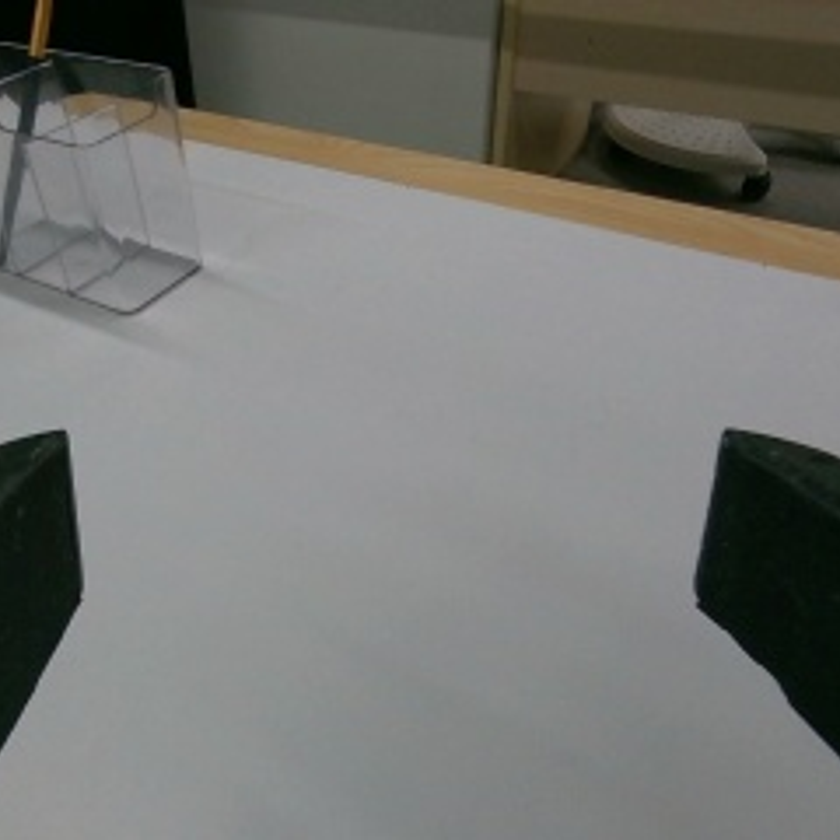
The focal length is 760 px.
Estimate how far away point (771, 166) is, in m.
1.812
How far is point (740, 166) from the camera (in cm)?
163.6
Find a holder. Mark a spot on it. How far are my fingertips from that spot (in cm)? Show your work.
Where the fingertips would meet: pixel (380, 463), depth ≈ 11.2 cm
Holder: pixel (89, 180), depth ≈ 32.7 cm
Ahead = object depth - fingertip depth = 32.7 - 11.2 = 21.5 cm
Right of the fingertips ≈ -10.8 cm
Down from the fingertips ≈ -10.9 cm
Straight-line distance = √(ahead² + right² + down²) = √(21.5² + (-10.8)² + (-10.9)²) = 26.4 cm
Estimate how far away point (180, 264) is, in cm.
38.9
